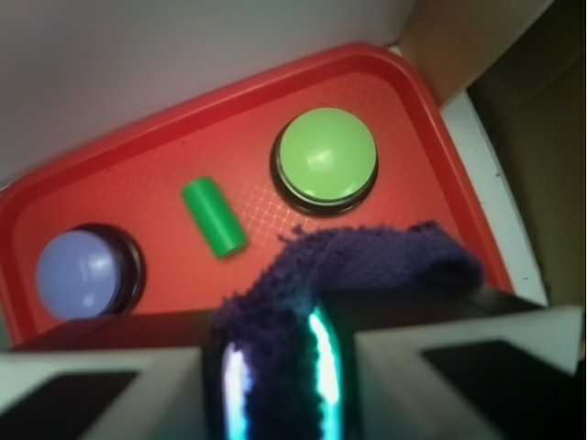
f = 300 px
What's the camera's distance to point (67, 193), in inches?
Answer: Approximately 10.7 inches
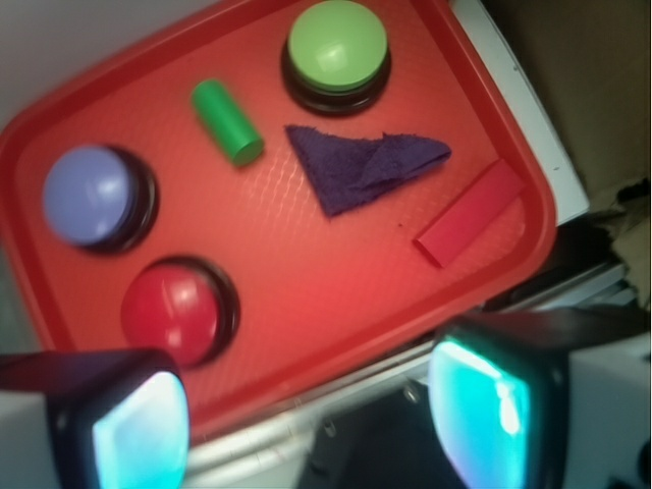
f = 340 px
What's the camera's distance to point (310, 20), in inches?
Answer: Approximately 9.6 inches
